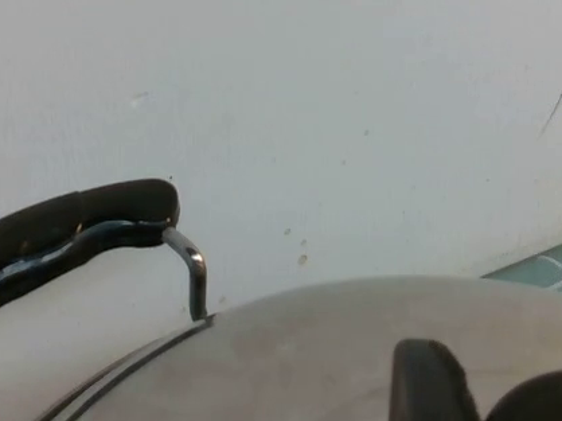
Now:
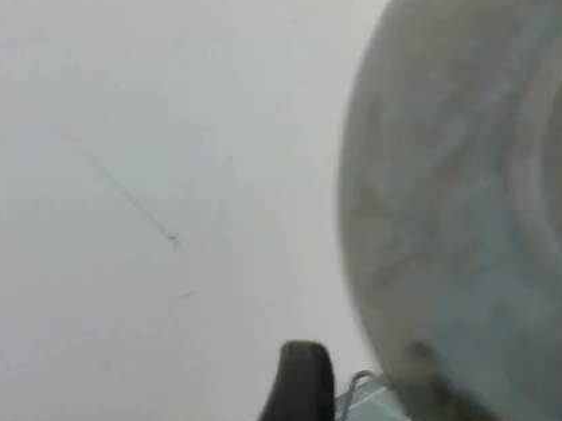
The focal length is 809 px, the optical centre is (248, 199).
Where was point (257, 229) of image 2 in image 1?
out of view
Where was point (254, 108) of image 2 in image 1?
out of view
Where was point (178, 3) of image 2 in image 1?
out of view
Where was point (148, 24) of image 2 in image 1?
out of view
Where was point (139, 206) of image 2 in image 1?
out of view
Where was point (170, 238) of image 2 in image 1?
out of view
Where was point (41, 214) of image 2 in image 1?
out of view
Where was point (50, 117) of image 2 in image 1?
out of view
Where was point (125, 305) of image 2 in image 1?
out of view
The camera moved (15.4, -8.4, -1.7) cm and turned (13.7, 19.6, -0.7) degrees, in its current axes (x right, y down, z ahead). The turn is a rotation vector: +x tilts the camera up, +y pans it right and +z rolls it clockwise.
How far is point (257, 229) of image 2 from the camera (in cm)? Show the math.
Match in image 1: out of view, so can't triangulate
Depth ≈ 55.0 cm
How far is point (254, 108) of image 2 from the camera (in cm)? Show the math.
Match in image 1: out of view, so can't triangulate
Depth ≈ 51.2 cm
